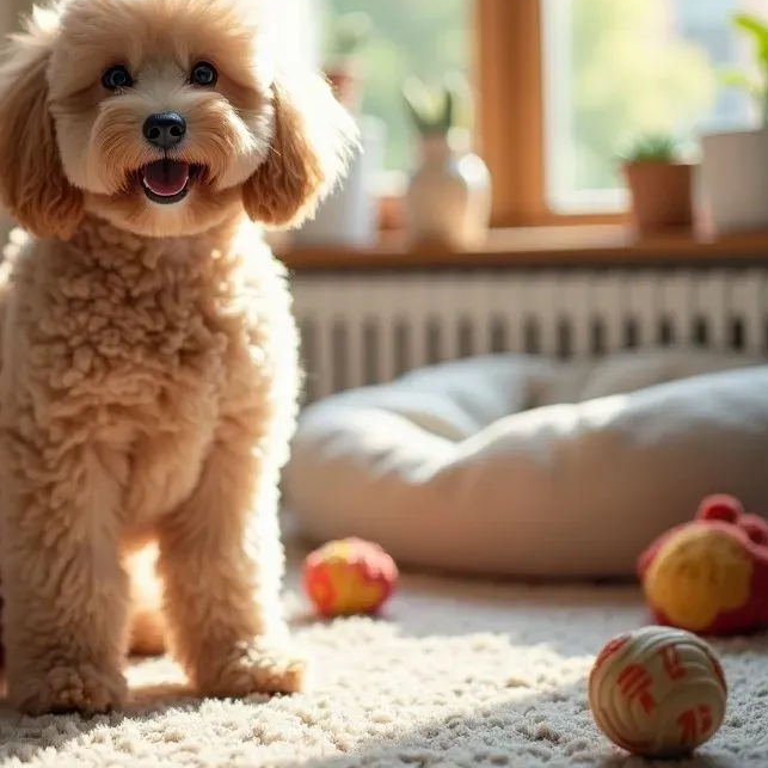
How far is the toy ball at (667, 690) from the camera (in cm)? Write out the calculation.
Endpoints: (588, 690), (728, 690)
True span ≈ 13.6 cm
Span in pixels = 728 − 588 = 140 px
Focal length ≈ 1430 px
Depth = focal length × true span / span in pixels = 1430 × 13.6 / 140 = 138.9 cm
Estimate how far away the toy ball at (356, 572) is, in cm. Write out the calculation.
Endpoints: (302, 577), (398, 577)
True span ≈ 14.3 cm
Span in pixels = 398 − 302 = 96 px
Depth = focal length × true span / span in pixels = 1430 × 14.3 / 96 = 213.0 cm
